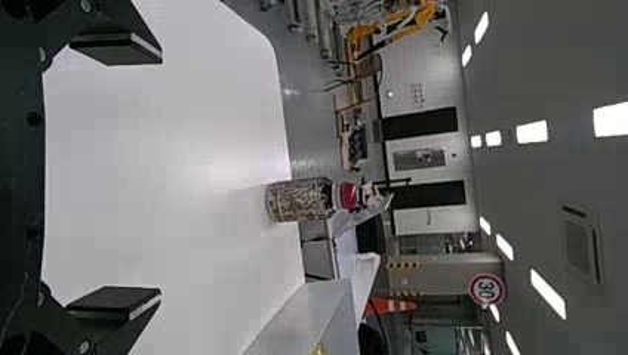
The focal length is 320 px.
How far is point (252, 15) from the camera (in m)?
2.453
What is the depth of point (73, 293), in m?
0.211
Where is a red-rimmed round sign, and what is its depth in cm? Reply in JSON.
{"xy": [488, 289], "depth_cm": 434.3}
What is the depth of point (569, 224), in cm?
364.0
